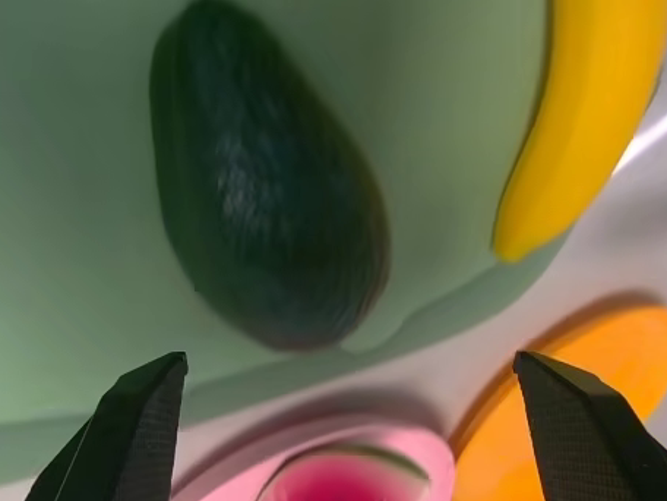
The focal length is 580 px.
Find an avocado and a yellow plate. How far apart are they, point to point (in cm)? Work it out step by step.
Avocado: pixel (274, 217), depth ≈ 13.8 cm
Yellow plate: pixel (631, 346), depth ≈ 34.3 cm
Gap across the image ≈ 20.6 cm
Depth gap = 34.3 - 13.8 = 20.5 cm
Straight-line distance = √(gap across the image² + depth gap²) = √(20.6² + 20.5²) = 29.1 cm
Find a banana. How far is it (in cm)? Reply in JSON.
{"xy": [609, 30], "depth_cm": 17.7}
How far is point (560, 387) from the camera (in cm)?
10.3
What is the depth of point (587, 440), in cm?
9.2
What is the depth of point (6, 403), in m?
0.19
